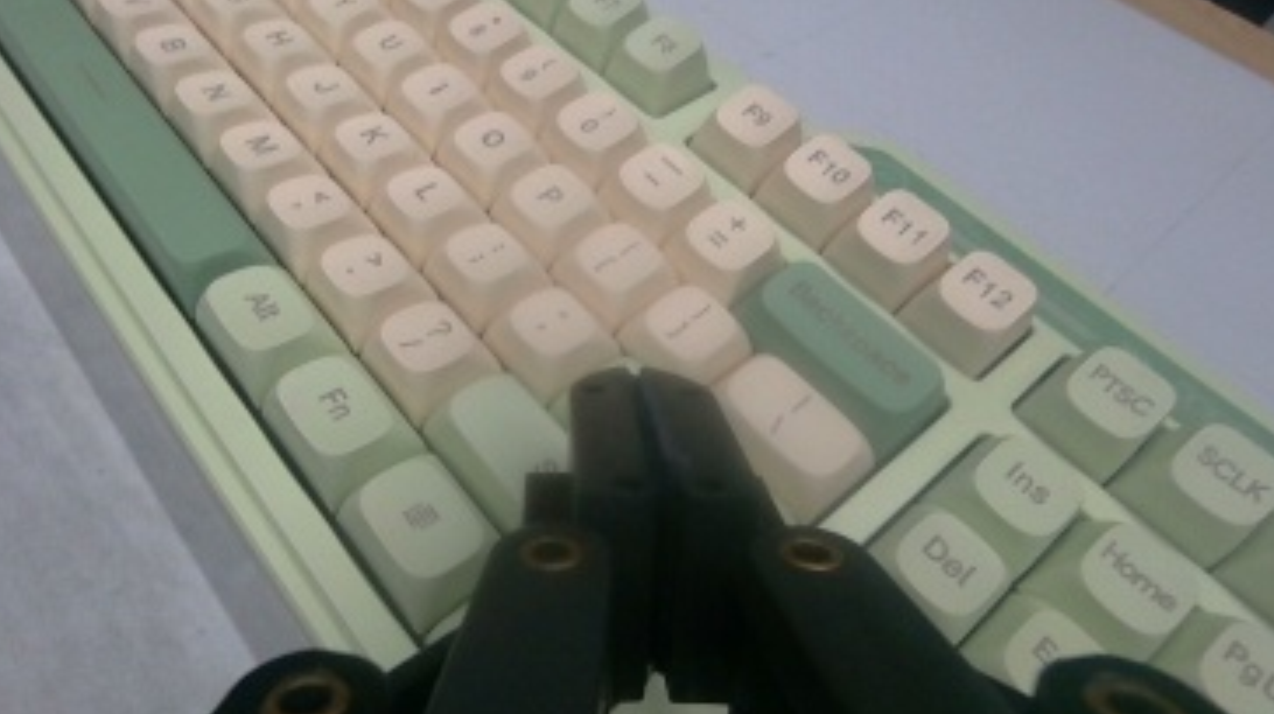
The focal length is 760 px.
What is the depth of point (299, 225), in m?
0.134
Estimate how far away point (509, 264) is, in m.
0.133
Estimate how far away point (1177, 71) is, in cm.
26.1
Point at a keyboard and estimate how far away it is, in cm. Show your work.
Position in the image: (411, 204)
Endpoints: (80, 275), (1271, 423)
Span in the image = sqrt((1271 - 80)^2 + (423 - 275)^2) = 1200 px
Real span ≈ 21.5 cm
Distance = focal length * real span / span in the image = 760 * 21.5 / 1200 = 13.6 cm
